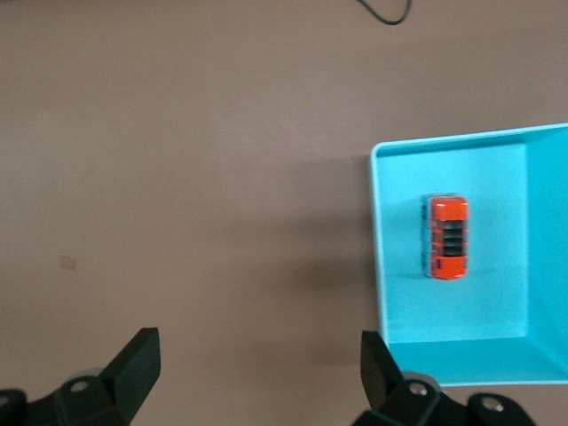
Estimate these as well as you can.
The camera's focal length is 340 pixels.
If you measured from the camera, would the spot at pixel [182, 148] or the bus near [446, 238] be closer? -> bus near [446, 238]
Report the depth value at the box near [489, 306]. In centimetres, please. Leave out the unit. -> 51.6
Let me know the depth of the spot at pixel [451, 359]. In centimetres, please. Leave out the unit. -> 48.7
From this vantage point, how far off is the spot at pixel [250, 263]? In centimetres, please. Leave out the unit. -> 54.8
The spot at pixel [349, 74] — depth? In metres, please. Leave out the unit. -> 0.497
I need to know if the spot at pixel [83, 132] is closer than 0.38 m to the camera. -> Nope
